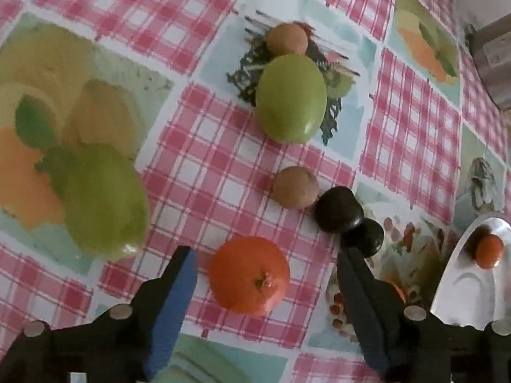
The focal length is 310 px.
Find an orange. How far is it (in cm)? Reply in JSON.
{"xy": [248, 275], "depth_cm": 13.1}
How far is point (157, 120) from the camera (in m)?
0.156
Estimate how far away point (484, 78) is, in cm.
32.5
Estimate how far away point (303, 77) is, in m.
0.155
